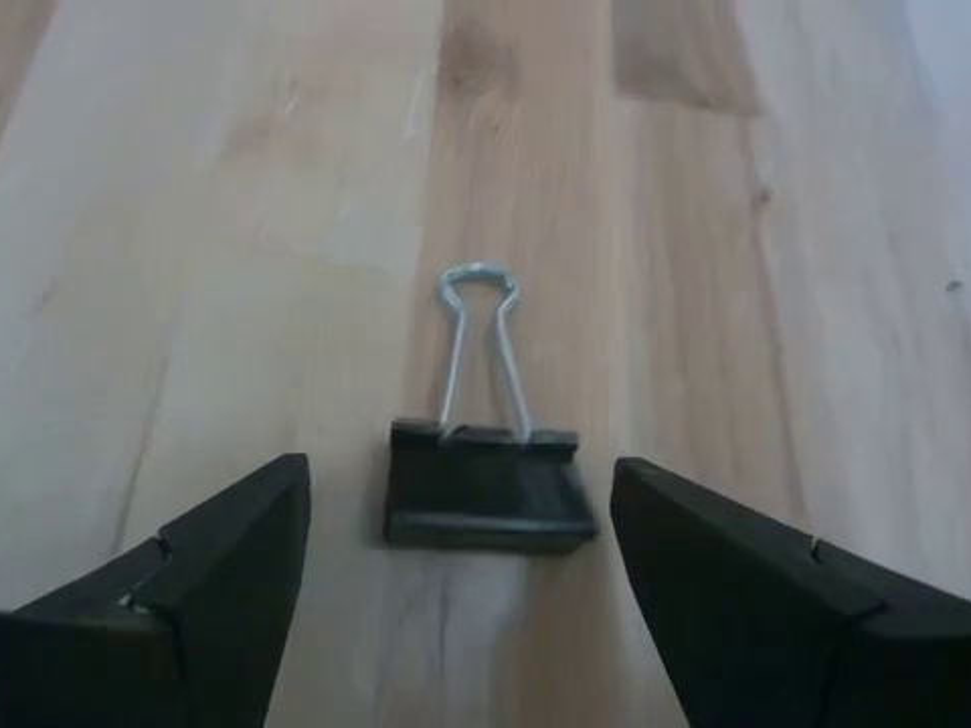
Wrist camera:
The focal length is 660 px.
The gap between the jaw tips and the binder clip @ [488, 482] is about 0.6 cm.
